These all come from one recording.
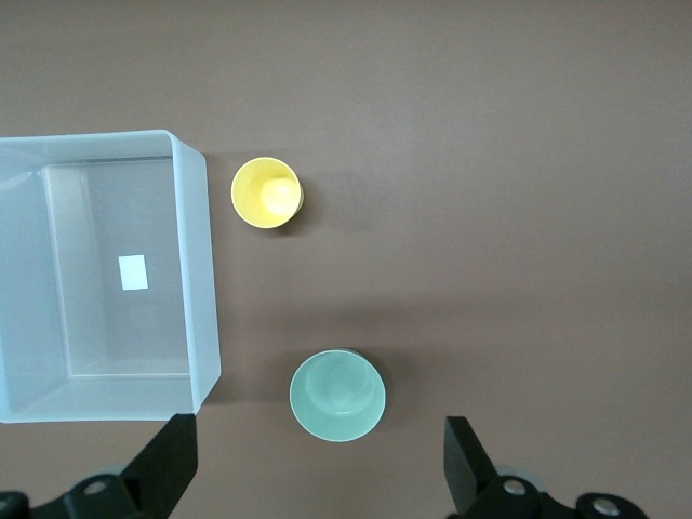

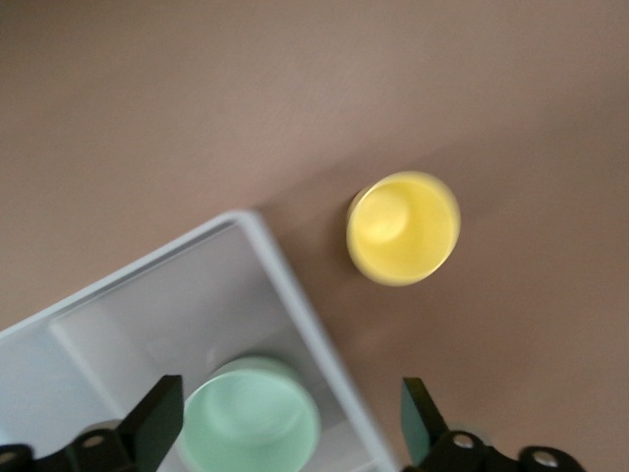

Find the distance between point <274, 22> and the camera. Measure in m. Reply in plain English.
0.309 meters from the camera.
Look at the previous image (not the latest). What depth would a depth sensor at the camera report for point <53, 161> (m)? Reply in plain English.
Estimated at 0.538 meters.
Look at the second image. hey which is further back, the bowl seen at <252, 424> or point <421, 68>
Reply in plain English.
The bowl seen at <252, 424>.
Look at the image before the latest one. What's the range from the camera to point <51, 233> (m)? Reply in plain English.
Around 0.559 meters.
